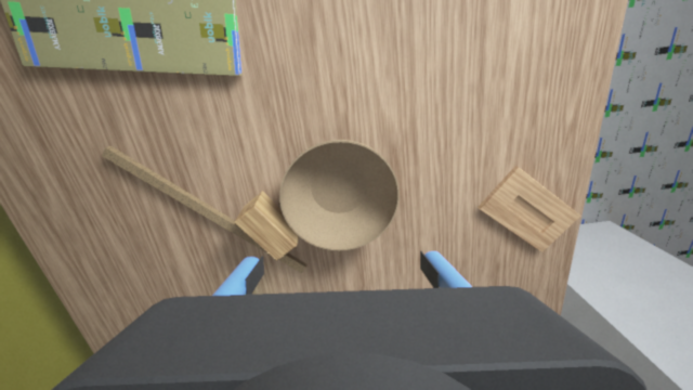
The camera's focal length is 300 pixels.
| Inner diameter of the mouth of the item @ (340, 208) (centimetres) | 13.7 |
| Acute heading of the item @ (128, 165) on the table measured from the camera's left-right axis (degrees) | 38 |
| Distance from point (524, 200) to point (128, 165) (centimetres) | 50.5 |
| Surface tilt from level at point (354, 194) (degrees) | 0 |
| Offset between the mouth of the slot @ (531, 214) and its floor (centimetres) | 0.4 |
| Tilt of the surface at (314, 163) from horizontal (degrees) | 32 |
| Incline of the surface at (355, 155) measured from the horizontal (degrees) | 34 |
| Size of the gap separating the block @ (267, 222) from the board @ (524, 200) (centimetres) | 24.4 |
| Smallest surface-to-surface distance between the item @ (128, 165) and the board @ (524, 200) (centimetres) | 25.1 |
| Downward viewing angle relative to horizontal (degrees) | 67 |
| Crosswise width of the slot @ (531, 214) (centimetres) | 2.2 |
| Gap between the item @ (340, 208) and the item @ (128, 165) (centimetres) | 5.8 |
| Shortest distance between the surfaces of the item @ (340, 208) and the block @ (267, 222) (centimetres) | 0.9 |
